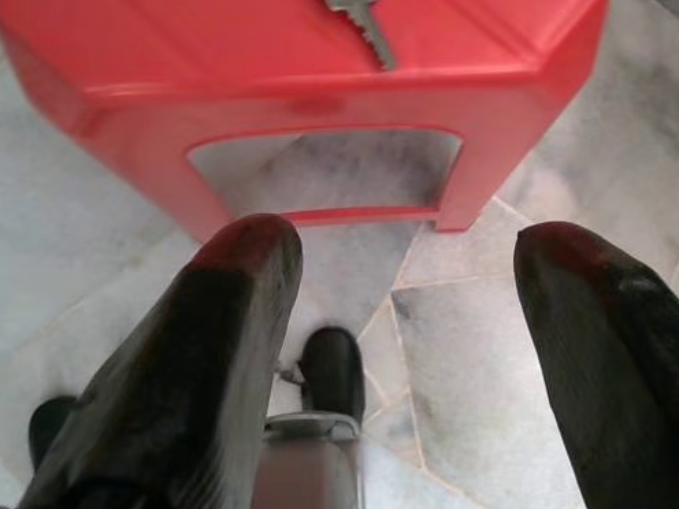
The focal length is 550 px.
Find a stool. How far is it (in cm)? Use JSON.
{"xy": [160, 29], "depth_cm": 22.0}
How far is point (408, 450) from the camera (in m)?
0.637
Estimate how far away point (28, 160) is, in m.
0.653
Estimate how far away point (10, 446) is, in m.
0.613
